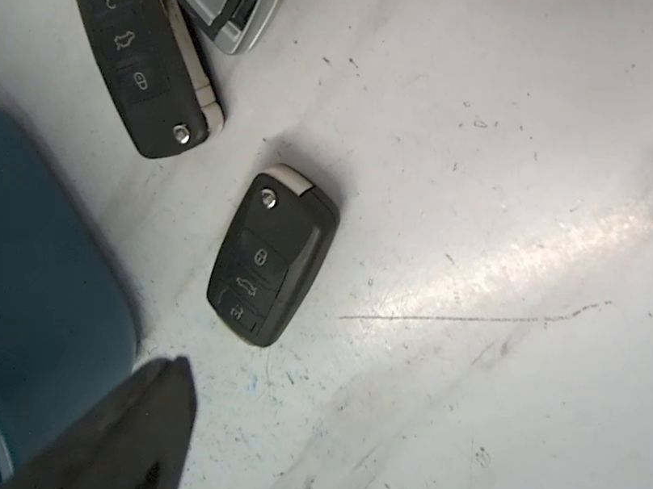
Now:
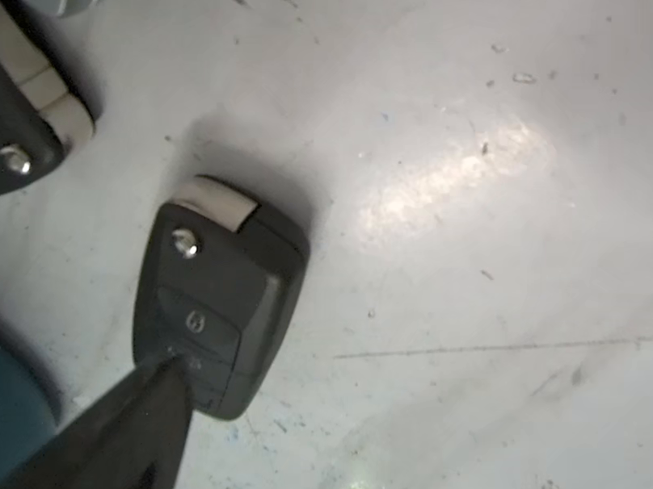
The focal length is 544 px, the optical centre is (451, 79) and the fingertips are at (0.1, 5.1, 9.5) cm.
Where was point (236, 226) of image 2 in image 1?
[300, 192]
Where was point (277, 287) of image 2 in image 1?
[317, 237]
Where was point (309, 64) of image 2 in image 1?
[359, 101]
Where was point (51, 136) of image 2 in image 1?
[204, 123]
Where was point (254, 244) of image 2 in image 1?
[309, 204]
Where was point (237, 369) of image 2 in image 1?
[279, 297]
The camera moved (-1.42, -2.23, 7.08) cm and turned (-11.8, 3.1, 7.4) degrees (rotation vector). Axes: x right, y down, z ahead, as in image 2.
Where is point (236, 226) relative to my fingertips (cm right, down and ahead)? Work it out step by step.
In image 1: (300, 192)
Lens distortion: small
With the camera's turn undone = (300, 192) rotated by (11.8, -3.1, -7.4) degrees = (281, 100)
Parallax in y = 100 - 226 = -126 px
Pixels from centre = 100 - 79 = 21 px
Depth = (focal length * move down - pixels from centre * move ahead) / parallax = (544 * (-2.23) - 21 * 7.08) / (-126) = (-1213.12 - 148.68) / (-126) = -1361.8 / (-126) = 10.8 cm
Right of the camera: about -4.3 cm
Down from the camera: about 2.7 cm
From the fingertips = (right, down, depth) - fingertips = (-4.3, 2.7, 10.8) - (0.1, 5.1, 9.5) = (-4.4, -2.4, 1.3) cm
Would the fingertips close on that exact spot? no
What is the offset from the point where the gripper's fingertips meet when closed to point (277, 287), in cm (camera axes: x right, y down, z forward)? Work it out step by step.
In image 1: (317, 237)
Lens distortion: small
With the camera's turn undone = (317, 237) rotated by (11.8, -3.1, -7.4) degrees = (305, 140)
Parallax in y = 140 - 287 = -147 px
Pixels from centre = 140 - 79 = 61 px
Depth = (focal length * move down - pixels from centre * move ahead) / parallax = (544 * (-2.23) - 61 * 7.08) / (-147) = (-1213.12 - 431.88) / (-147) = -1645 / (-147) = 11.2 cm
Right of the camera: about -3.6 cm
Down from the camera: about 4.0 cm
From the fingertips = (right, down, depth) - fingertips = (-3.6, 4.0, 11.2) - (0.1, 5.1, 9.5) = (-3.7, -1.1, 1.7) cm
Would the fingertips close on that exact spot? no
